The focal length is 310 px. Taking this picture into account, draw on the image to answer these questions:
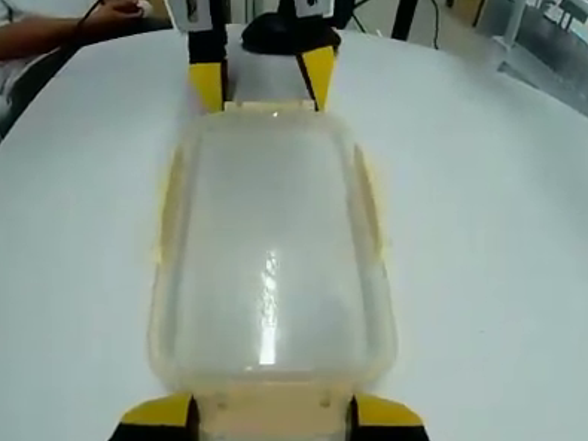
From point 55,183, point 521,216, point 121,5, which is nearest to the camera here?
point 55,183

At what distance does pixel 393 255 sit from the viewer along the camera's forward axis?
0.167 metres

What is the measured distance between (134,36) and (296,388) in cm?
43.6

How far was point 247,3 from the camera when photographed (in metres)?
1.359

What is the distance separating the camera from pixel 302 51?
0.568 ft

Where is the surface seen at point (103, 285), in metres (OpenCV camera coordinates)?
(-0.100, 0.033, 0.141)

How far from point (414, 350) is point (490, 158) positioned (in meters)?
0.189

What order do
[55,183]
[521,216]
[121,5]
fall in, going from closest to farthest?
[55,183] → [521,216] → [121,5]

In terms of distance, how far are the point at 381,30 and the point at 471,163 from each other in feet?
8.434

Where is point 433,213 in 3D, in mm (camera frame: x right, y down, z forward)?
(90, -5, 188)

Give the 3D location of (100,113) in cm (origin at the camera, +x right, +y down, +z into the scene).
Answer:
(-16.5, -9.7, 22.4)

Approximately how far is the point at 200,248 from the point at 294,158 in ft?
0.277

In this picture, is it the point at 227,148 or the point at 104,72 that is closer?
the point at 227,148

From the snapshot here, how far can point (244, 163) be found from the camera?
195 mm

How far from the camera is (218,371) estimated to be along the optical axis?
0.399 feet

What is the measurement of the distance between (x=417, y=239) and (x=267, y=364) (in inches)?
4.36

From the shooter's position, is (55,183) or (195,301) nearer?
(195,301)

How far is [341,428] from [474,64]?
0.476 meters

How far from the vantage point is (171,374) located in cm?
12.0

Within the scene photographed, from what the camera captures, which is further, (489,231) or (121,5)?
(121,5)

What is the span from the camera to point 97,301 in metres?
0.135

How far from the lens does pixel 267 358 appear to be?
12.7 centimetres

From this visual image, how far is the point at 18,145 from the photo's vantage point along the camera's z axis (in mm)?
200
